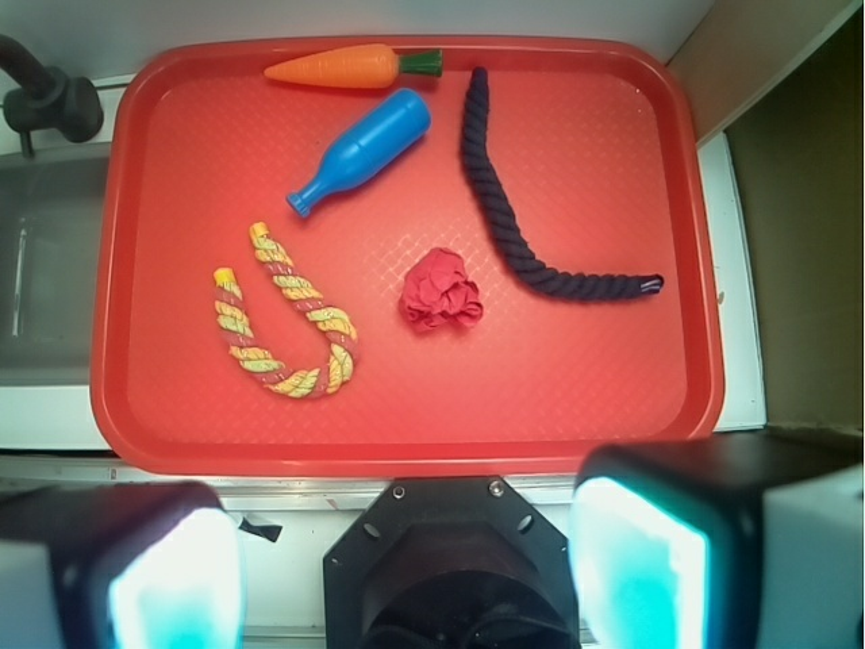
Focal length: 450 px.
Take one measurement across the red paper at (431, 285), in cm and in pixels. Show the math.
Real span ≈ 4.9 cm
Edge pixels: (419, 261), (452, 328)
Span in pixels = √((452 - 419)² + (328 - 261)²) = 75 px
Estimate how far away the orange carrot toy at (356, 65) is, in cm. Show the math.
Real span ≈ 11.6 cm
Edge pixels: (275, 65), (441, 65)
Span in pixels = 441 - 275 = 166 px
Depth = focal length × real span / span in pixels = 450 × 11.6 / 166 = 31.4 cm
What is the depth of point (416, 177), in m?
0.302
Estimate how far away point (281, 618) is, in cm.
27.1
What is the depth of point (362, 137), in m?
0.277
